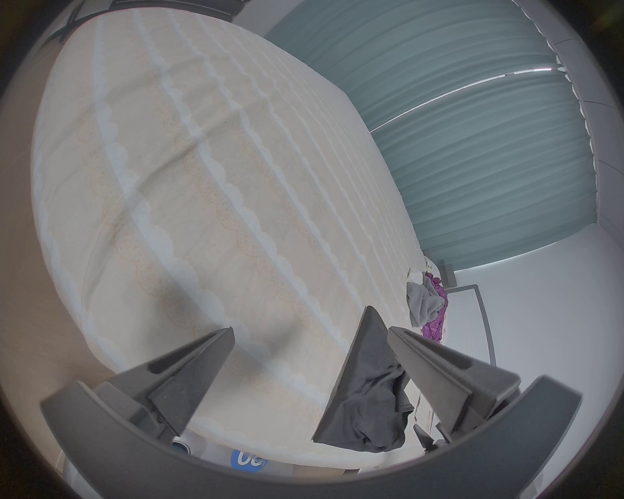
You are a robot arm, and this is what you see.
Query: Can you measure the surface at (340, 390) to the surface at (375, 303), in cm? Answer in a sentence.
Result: Measured in 3D, the distance from the surface at (340, 390) to the surface at (375, 303) is 18.4 centimeters.
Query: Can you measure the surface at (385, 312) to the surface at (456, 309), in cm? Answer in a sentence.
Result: Measured in 3D, the distance from the surface at (385, 312) to the surface at (456, 309) is 142.5 centimeters.
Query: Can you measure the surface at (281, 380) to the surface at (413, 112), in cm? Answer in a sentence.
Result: Measured in 3D, the distance from the surface at (281, 380) to the surface at (413, 112) is 175.3 centimeters.
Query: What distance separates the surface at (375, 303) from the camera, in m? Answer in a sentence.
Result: The distance between the lens and the surface at (375, 303) is 0.311 meters.
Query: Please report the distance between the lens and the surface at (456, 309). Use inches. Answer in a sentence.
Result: The surface at (456, 309) has a depth from the camera of 45.2 inches.
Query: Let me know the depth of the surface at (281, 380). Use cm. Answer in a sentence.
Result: The depth of the surface at (281, 380) is 12.8 centimeters.
